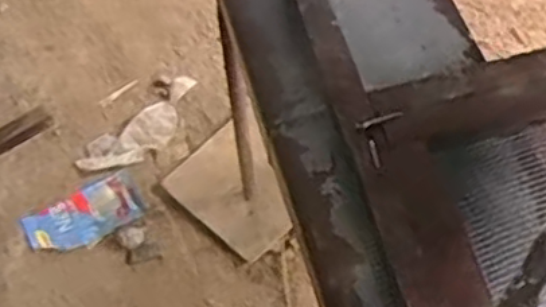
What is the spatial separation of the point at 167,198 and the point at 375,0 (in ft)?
1.56

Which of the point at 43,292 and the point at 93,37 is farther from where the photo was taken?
the point at 93,37

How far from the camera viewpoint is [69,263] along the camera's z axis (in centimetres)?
91.1

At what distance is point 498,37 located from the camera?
1.06 meters

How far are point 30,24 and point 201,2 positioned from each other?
9.40 inches

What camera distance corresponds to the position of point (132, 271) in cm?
89.7

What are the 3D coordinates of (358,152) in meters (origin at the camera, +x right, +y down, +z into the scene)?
(0.048, 0.000, 0.446)

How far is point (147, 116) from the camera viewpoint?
1.01 m

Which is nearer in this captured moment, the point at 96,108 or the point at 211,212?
the point at 211,212

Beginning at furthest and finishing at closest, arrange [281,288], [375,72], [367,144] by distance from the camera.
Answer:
[281,288] > [375,72] > [367,144]

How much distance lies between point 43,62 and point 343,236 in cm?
76.1

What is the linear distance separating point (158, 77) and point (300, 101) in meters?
0.60

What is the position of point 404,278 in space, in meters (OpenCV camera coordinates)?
(0.067, 0.063, 0.401)

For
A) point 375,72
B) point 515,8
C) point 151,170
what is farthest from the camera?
point 515,8

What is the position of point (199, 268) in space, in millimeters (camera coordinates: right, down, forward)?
(-81, 128, 888)

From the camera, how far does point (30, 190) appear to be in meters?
0.98

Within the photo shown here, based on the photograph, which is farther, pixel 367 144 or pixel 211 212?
pixel 211 212

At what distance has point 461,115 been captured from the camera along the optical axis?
460 mm

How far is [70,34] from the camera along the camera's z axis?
1.12 metres

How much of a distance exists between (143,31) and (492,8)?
1.568 ft

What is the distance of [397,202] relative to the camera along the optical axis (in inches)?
16.87

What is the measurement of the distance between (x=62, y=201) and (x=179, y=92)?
20.5 cm

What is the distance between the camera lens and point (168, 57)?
109.0cm
